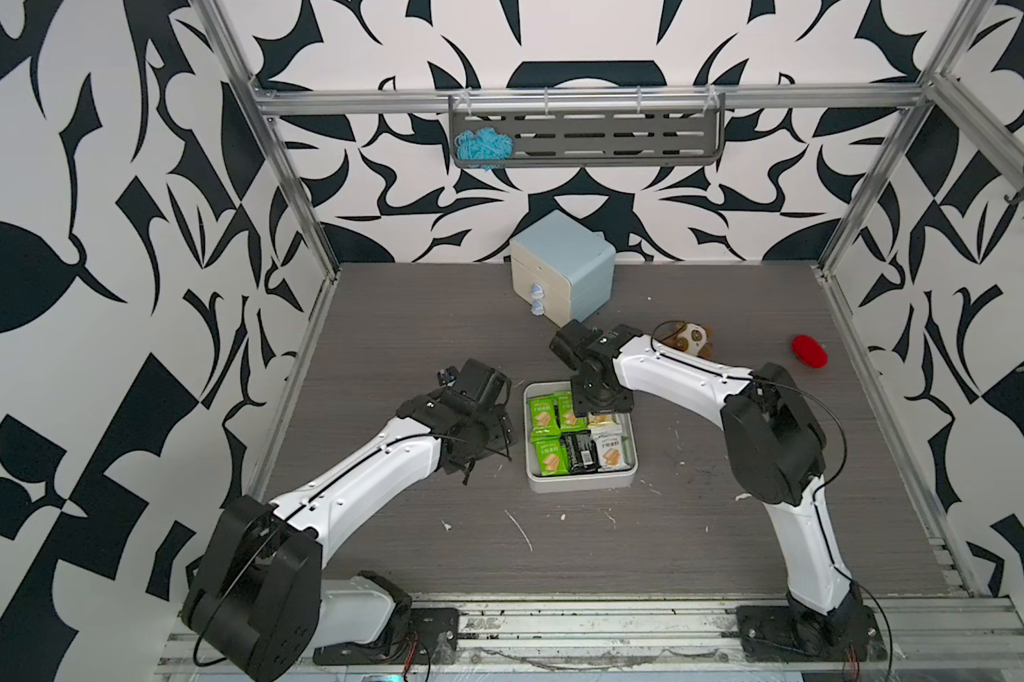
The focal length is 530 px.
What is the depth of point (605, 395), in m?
0.799
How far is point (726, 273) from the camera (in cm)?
124.5
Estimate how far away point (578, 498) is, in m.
0.882
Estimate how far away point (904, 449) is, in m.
0.989
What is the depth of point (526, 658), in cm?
74.3
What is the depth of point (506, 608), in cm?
78.6
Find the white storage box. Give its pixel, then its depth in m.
(537, 482), 0.857 m
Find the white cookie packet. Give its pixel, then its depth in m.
(607, 440), 0.915 m
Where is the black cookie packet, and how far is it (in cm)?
(580, 449), 90.4 cm
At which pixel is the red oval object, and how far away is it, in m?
(812, 352), 1.072 m
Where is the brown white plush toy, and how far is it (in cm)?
(693, 338), 105.0 cm
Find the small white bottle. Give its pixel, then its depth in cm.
(538, 291), 106.2 cm
